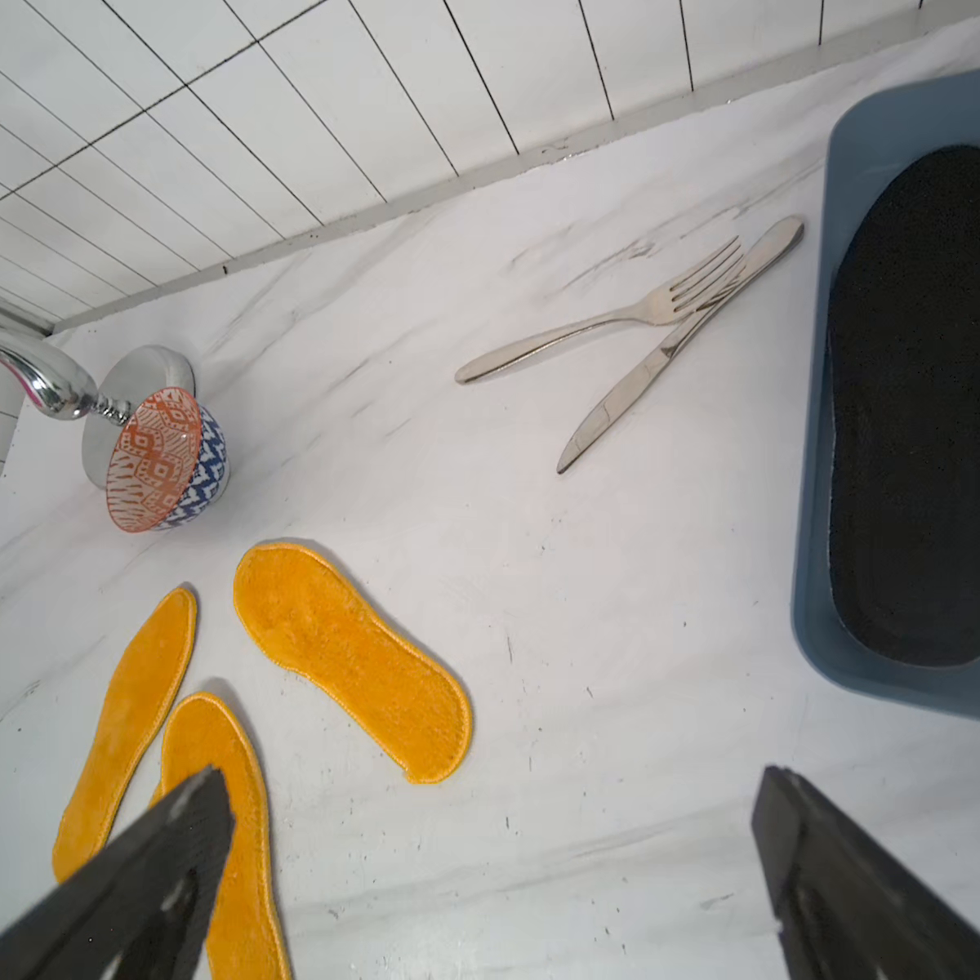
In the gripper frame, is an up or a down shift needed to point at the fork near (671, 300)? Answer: up
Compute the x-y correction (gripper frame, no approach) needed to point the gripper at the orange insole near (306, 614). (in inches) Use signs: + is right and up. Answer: [-5.5, -6.4]
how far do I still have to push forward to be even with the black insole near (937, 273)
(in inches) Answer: 8.7
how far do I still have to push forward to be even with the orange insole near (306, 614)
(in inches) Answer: 10.0
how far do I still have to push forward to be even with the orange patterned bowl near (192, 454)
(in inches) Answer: 13.2
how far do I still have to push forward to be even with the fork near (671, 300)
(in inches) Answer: 11.3
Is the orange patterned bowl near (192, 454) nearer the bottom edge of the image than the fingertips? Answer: no
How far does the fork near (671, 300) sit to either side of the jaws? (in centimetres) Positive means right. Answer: 10.5
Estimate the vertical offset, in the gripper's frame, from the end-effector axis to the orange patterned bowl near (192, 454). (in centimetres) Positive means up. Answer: -8.2
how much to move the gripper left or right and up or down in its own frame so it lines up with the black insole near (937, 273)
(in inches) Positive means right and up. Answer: [8.4, 2.2]
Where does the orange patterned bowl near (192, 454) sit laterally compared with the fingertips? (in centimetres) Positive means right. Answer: -24.2
